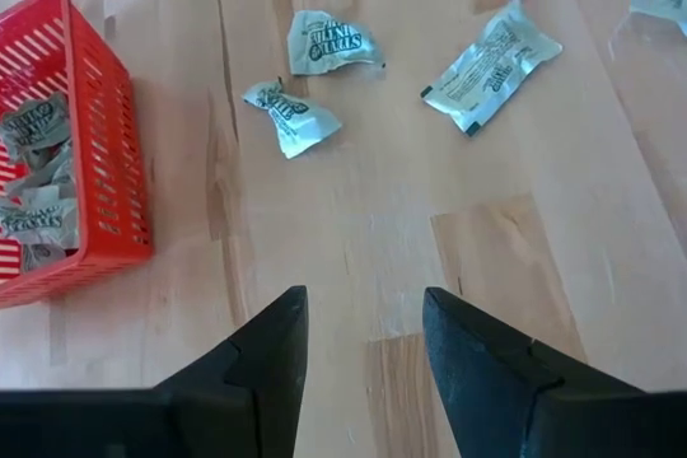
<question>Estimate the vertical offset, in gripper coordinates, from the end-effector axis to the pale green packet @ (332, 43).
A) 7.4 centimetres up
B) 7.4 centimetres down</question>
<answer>A</answer>
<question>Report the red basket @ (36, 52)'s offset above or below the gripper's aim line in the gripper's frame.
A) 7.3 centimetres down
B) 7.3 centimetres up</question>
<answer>B</answer>
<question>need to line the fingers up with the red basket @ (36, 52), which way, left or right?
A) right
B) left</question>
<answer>B</answer>
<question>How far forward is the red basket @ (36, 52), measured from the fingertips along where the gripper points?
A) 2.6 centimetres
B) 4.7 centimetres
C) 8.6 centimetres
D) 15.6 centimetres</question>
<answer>D</answer>
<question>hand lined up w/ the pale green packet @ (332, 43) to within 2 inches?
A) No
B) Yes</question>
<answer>A</answer>
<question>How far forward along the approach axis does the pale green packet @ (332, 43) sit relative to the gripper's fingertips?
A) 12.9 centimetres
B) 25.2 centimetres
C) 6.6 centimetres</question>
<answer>A</answer>
